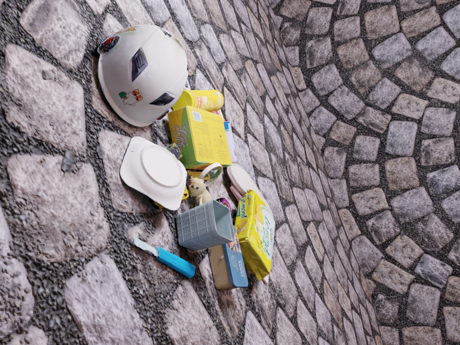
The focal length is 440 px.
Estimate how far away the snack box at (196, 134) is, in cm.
123.4
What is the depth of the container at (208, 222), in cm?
104.8
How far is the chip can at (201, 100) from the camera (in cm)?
132.4
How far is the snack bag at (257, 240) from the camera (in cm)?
131.4
